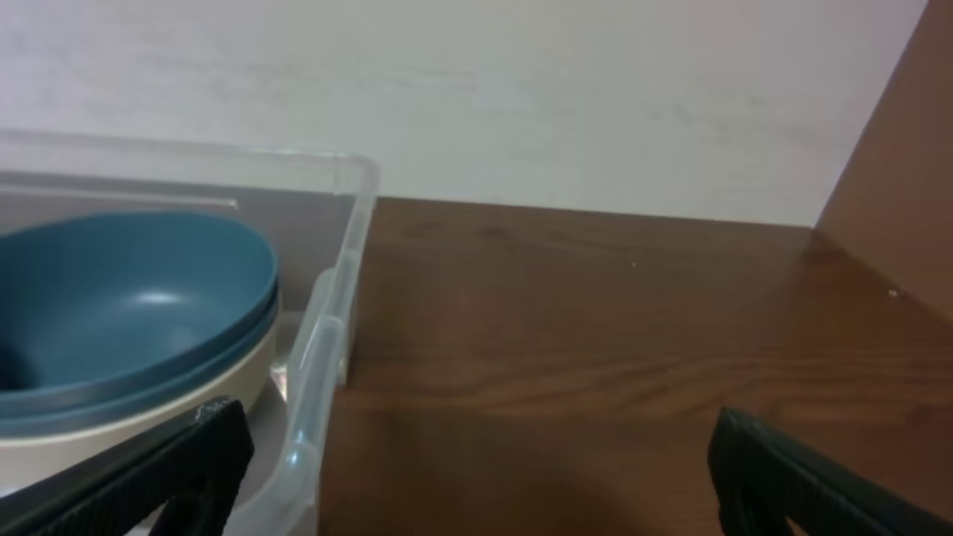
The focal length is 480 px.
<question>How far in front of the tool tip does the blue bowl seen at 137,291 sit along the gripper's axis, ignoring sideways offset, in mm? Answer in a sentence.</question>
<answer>Along the tool axis, the blue bowl seen at 137,291 sits beyond the tool tip by 208 millimetres.</answer>
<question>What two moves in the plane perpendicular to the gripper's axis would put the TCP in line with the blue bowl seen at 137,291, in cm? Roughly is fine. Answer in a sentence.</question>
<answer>In the gripper's own frame, pointing the fingers straight at the blue bowl seen at 137,291 calls for a shift of 22 centimetres to the left and 8 centimetres down.</answer>
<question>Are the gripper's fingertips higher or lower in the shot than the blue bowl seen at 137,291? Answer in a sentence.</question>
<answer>In the shot, the gripper's fingertips appear lower than the blue bowl seen at 137,291.</answer>
